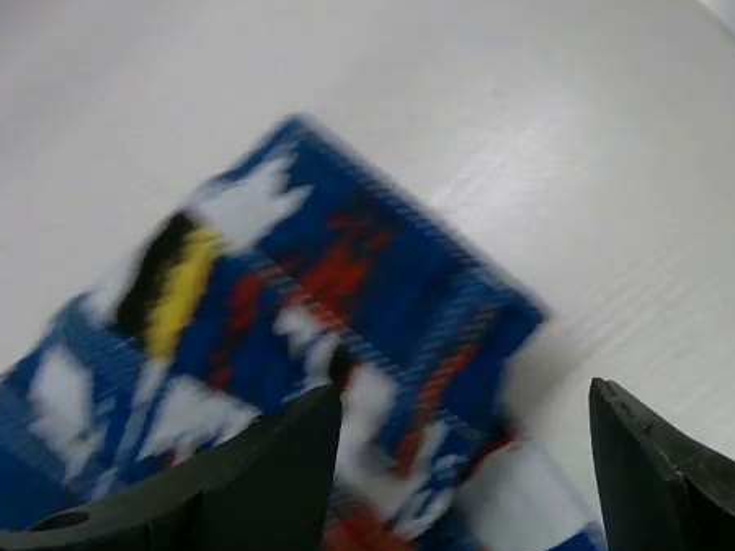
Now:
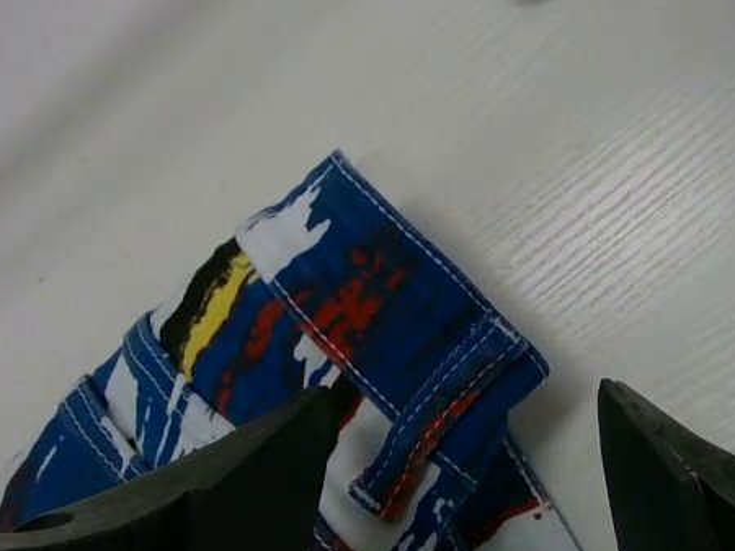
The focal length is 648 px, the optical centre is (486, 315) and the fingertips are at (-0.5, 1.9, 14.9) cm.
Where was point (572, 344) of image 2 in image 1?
[523, 274]
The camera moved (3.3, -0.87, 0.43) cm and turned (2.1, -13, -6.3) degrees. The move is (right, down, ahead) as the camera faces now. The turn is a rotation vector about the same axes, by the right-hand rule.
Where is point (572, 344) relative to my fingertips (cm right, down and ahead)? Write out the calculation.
Match in image 1: (523, 274)
Lens distortion: small
Without the rotation = (523, 274) rotated by (-2.1, 13, 6.3) degrees = (678, 309)
Disparity in x = 678 − 572 = 106 px
Pixels from centre = 678 − 486 = 192 px
Depth = (focal length × move right − pixels from centre × move ahead) / disparity = (648 × 3.3 − 192 × 0.43) / 106 = (2138.4 − 82.56) / 106 = 2055.84 / 106 = 19.4 cm
Right of the camera = (x − centre x) × depth / focal length = (572 − 486) × 19.4 / 648 = 2.6 cm
Down from the camera = (y − centre y) × depth / focal length = (344 − 315) × 19.4 / 648 = 0.9 cm
From the fingertips = (right, down, depth) − fingertips = (2.6, 0.9, 19.4) − (-0.5, 1.9, 14.9) = (3.1, -1.0, 4.5) cm
Would the fingertips close on that exact spot? no
